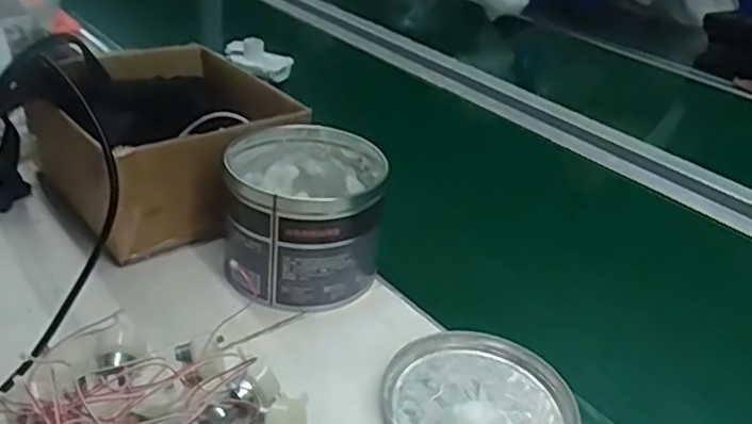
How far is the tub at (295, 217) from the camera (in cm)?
55.3
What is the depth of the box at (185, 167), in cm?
61.5
